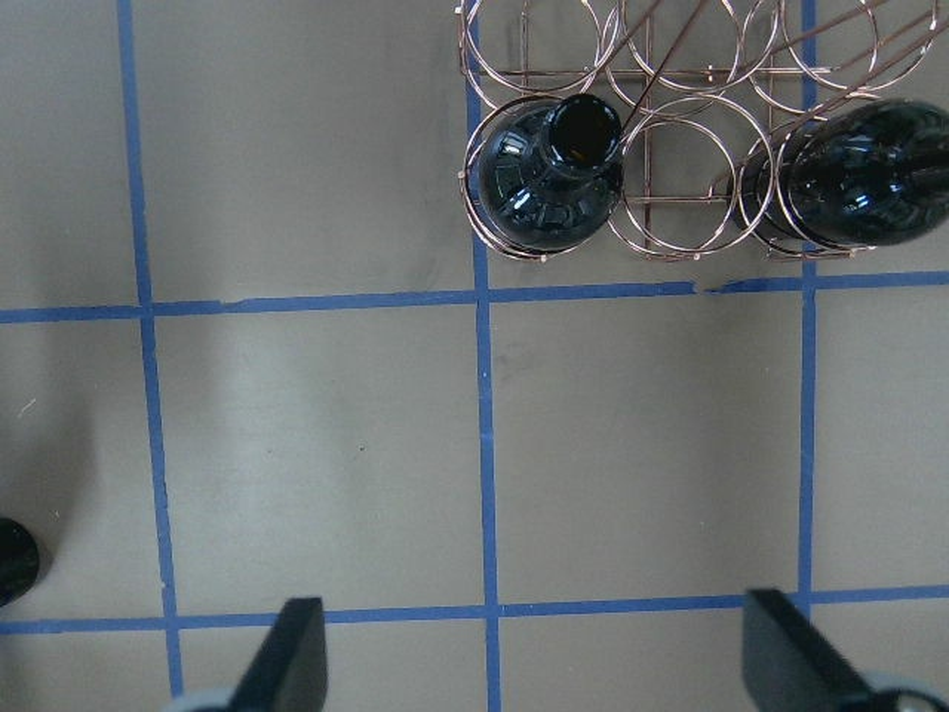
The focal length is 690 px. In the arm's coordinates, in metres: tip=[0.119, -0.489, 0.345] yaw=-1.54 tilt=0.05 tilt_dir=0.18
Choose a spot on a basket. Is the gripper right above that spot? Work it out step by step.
Basket: at (669, 147)
Spot straight below the gripper: (499, 413)
Offset right in the picture ≈ 0.124 m
Offset up in the picture ≈ 0.189 m
Picture right, in the arm's axes = (cos(yaw), sin(yaw)) = (cos(-1.54), sin(-1.54)) = (0.031, -1.000)
Picture up, in the arm's axes = (-sin(yaw), cos(yaw)) = (1.000, 0.031)
Move = offset right × picture right + offset up × picture up = 0.124 × (0.031, -1.000) + 0.189 × (1.000, 0.031) = (0.193, -0.118) m
New position = tip + move = (0.119, -0.489) + (0.193, -0.118) = (0.312, -0.607) m
Length of the move = √(0.193² + (-0.118)²) = 0.226 m
Lined up (within 0.02 m)? 0.226 ≥ 0.02, so no
